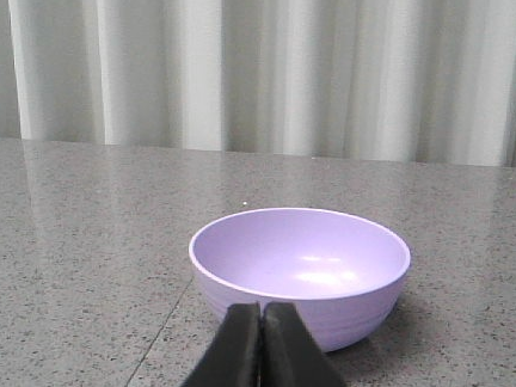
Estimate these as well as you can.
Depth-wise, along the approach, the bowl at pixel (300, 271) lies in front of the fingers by 26 centimetres.
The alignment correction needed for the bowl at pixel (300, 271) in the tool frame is 3 centimetres to the right and 12 centimetres down.
